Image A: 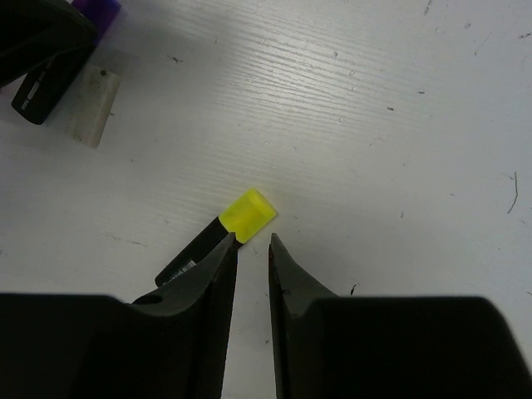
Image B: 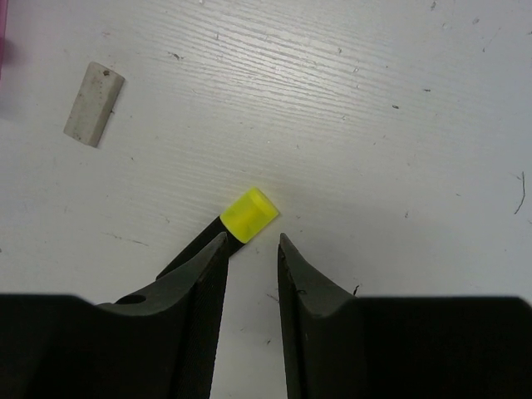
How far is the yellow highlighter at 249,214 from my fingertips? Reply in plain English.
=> Approximately 7.5 centimetres.
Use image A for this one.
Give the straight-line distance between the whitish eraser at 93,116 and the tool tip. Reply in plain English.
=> About 15.8 centimetres straight-line.
